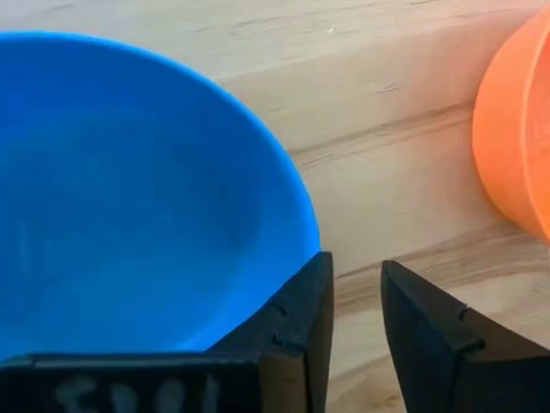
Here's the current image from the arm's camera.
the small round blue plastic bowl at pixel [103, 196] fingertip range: 9.5 cm
